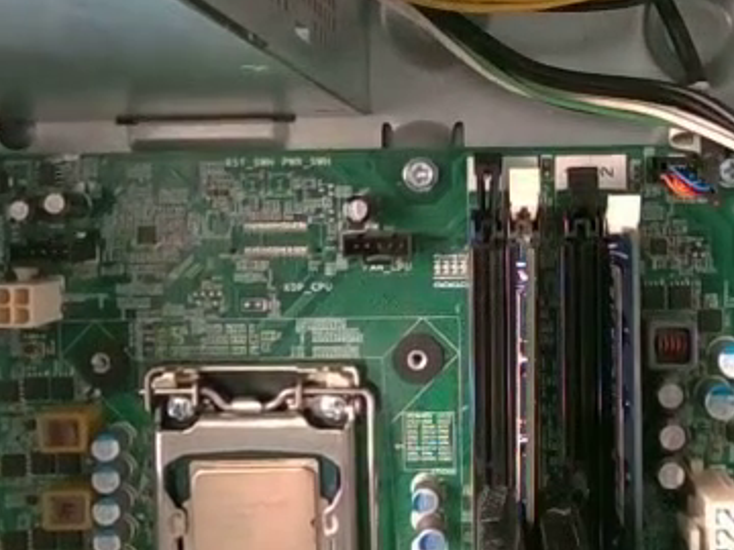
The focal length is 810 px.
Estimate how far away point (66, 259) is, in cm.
18.9
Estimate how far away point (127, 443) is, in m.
0.187
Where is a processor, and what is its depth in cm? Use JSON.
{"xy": [255, 526], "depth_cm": 18.4}
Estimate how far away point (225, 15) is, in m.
0.091
